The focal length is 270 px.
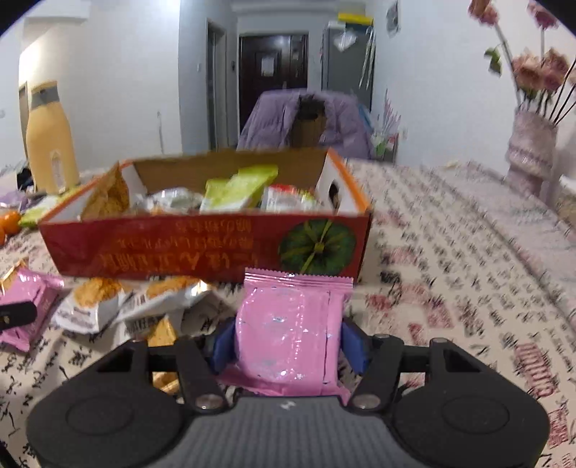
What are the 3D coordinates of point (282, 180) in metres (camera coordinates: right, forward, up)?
(-0.010, 0.395, 0.121)

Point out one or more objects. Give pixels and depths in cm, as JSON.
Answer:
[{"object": "pink packet", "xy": [292, 324], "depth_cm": 12.9}, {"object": "box", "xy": [202, 252], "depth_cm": 20.5}]

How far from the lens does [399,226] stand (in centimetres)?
32.7

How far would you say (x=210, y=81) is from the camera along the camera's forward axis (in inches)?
115.05

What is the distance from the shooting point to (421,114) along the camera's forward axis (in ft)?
4.24

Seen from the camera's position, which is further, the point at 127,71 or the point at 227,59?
the point at 227,59

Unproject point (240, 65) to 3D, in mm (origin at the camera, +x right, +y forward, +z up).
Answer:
(-837, 3657, 3345)

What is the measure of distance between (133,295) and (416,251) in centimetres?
29.1

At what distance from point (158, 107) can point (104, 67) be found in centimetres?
96.9

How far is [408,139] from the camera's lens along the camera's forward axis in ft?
5.04

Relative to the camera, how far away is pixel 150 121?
7.535ft

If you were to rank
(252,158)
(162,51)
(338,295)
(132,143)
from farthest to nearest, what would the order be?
1. (132,143)
2. (162,51)
3. (252,158)
4. (338,295)

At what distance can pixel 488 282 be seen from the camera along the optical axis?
23.1 centimetres

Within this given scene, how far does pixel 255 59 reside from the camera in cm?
359.2

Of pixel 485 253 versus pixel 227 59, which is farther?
pixel 227 59

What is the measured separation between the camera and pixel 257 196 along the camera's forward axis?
0.28m

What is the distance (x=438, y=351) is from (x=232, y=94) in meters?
4.68

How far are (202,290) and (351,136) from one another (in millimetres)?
1084
